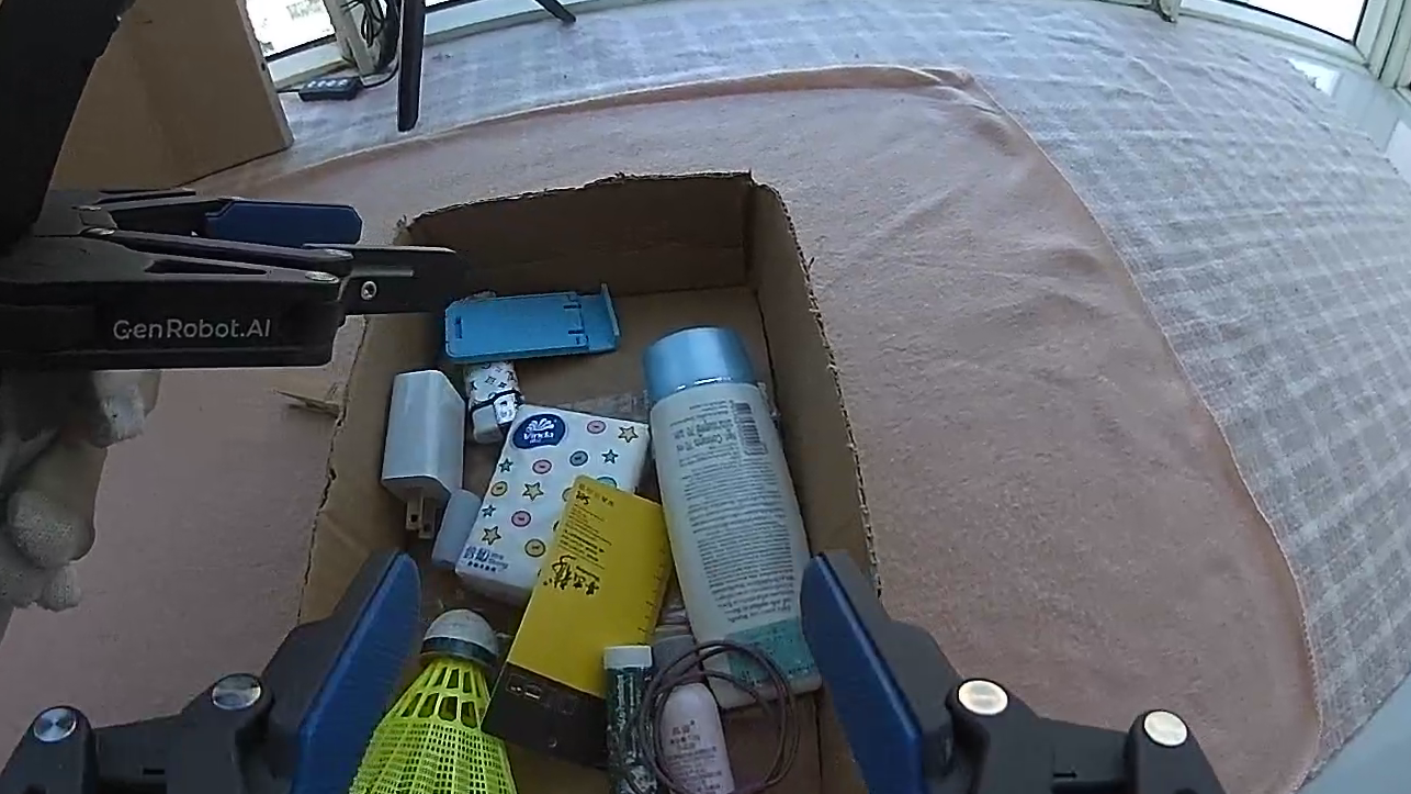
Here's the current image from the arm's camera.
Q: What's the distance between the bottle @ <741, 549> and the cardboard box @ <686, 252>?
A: 149 mm
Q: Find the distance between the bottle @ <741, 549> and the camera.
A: 216 mm
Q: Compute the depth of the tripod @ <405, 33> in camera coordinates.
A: 442 mm
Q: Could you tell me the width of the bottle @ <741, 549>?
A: 46 mm
